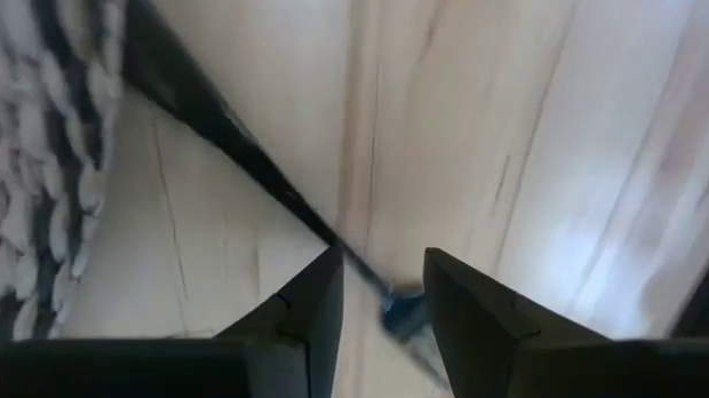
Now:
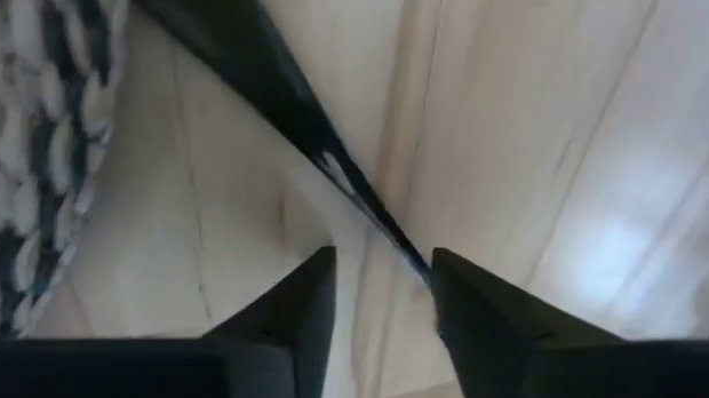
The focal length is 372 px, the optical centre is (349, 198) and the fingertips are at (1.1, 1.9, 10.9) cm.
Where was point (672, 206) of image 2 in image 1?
[612, 207]
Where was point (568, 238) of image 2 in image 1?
[524, 244]
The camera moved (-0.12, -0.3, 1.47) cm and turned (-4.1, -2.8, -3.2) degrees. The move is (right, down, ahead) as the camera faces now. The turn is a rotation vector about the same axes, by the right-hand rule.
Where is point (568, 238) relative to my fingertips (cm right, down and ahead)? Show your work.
Match in image 1: (524, 244)
Lens distortion: small
Corrected for the turn = (524, 244) rotated by (4.1, 2.8, 3.2) degrees = (543, 228)
Disparity in x = 543 − 568 = -25 px
Pixels from centre = 543 − 349 = 194 px
Depth = (focal length × move right − pixels from centre × move ahead) ÷ disparity = (372 × (-0.12) − 194 × 1.47) ÷ (-25) = (-44.64 − 285.18) ÷ (-25) = -329.82 ÷ (-25) = 13.2 cm
Right of the camera = (x − centre x) × depth ÷ focal length = (568 − 349) × 13.2 ÷ 372 = 7.8 cm
Down from the camera = (y − centre y) × depth ÷ focal length = (238 − 198) × 13.2 ÷ 372 = 1.4 cm
Offset = (right, down, depth) − fingertips = (7.8, 1.4, 13.2) − (1.1, 1.9, 10.9) = (6.7, -0.5, 2.3) cm
Would the fingertips close on that exact spot? no
